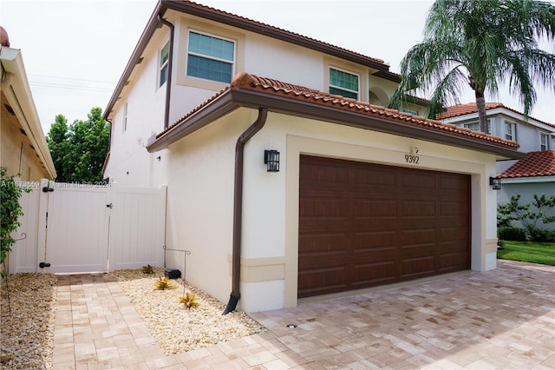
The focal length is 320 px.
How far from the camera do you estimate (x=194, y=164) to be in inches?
279

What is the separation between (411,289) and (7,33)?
7807 millimetres

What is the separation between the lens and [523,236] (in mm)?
15250

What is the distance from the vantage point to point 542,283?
734 centimetres

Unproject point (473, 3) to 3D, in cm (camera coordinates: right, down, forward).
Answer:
(689, -637, 1140)

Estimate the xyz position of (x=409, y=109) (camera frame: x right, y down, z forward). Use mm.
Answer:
(6177, -3544, 15102)

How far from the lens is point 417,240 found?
7418mm

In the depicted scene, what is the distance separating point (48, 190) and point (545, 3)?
52.0ft

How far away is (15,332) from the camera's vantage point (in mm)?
4129

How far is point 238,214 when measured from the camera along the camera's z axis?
199 inches

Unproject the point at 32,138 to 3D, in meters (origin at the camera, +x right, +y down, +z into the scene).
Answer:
(-5.47, -1.04, 7.21)

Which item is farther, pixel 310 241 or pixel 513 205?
pixel 513 205

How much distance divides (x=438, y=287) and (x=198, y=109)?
6054mm

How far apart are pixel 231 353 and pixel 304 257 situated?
233 cm

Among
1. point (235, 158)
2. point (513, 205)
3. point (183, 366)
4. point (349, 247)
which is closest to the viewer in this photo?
point (183, 366)

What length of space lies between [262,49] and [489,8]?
822 cm

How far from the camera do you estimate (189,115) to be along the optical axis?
5902mm

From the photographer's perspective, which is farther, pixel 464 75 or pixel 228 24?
pixel 464 75

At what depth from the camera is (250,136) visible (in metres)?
4.90

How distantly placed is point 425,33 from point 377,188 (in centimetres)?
854

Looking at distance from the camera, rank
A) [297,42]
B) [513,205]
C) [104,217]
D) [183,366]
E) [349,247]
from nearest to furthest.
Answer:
[183,366] → [349,247] → [104,217] → [297,42] → [513,205]

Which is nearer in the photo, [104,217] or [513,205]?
[104,217]

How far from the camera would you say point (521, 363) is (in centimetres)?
362
